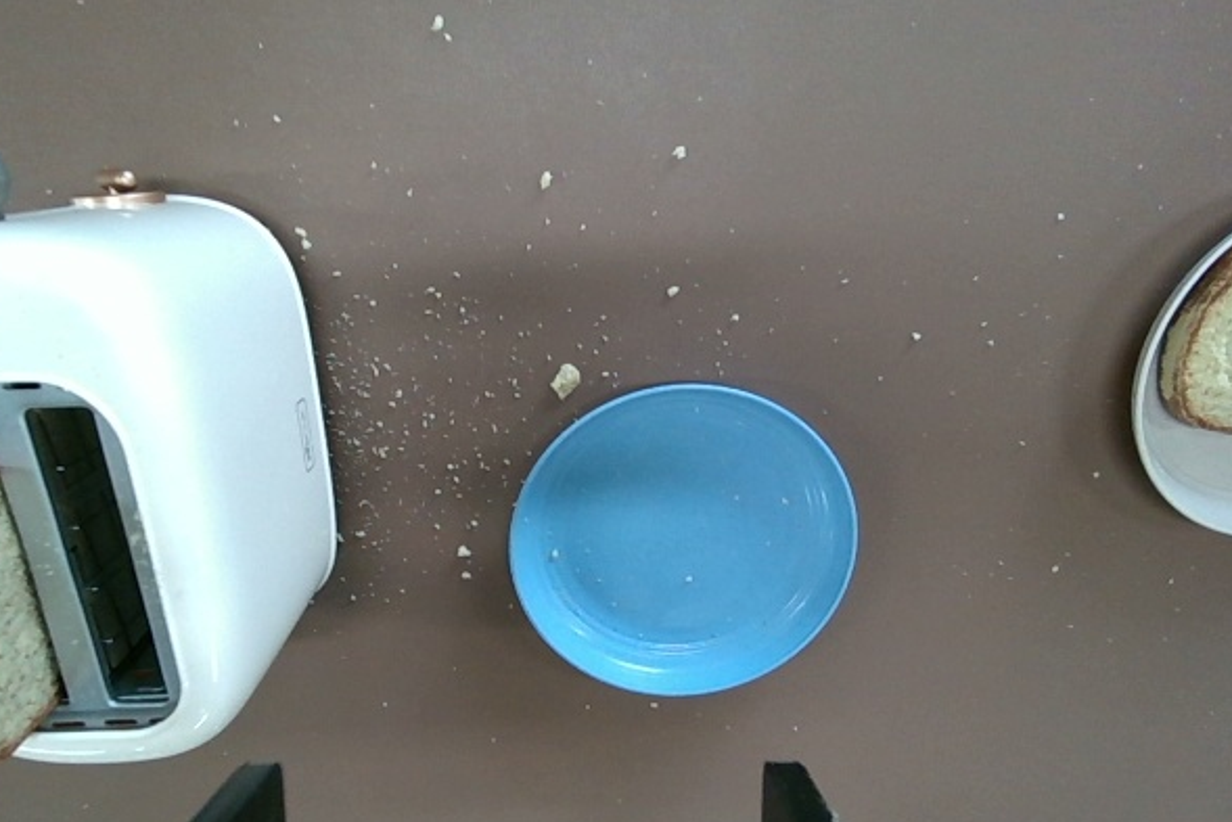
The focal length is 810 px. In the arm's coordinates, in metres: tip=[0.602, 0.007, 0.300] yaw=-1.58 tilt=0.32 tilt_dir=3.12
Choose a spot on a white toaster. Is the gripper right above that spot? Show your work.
White toaster: at (132, 467)
Where the gripper would land: (557, 369)
Gap right in the picture ≈ -0.150 m
Gap up in the picture ≈ 0.013 m (measured in the arm's xy plane; from this camera angle, the point appears below the landing spot)
Picture right, in the arm's axes = (cos(yaw), sin(yaw)) = (cos(-1.58), sin(-1.58)) = (-0.009, -1.000)
Picture up, in the arm's axes = (-sin(yaw), cos(yaw)) = (1.000, -0.009)
Move = gap right × picture right + gap up × picture up = -0.150 × (-0.009, -1.000) + 0.013 × (1.000, -0.009) = (0.014, 0.150) m
New position = tip + move = (0.602, 0.007) + (0.014, 0.150) = (0.616, 0.157) m
Length of the move = √(0.014² + 0.150²) = 0.151 m
Lined up (within 0.02 m)? 0.151 ≥ 0.02, so no
